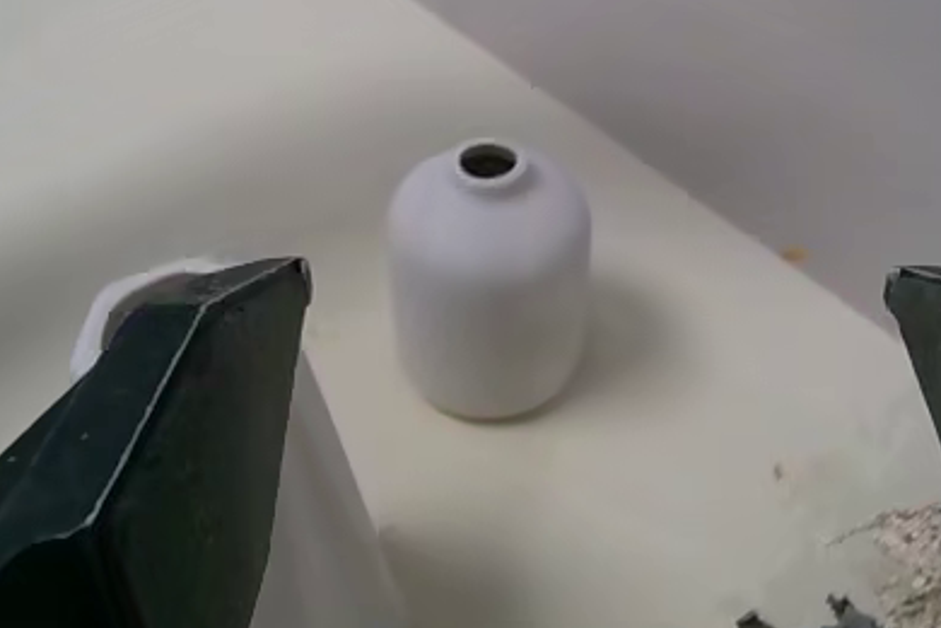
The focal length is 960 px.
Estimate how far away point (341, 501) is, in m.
0.232
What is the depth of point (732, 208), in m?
0.456
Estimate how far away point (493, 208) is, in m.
0.309
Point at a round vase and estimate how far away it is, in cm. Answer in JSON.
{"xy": [488, 274], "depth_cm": 30.8}
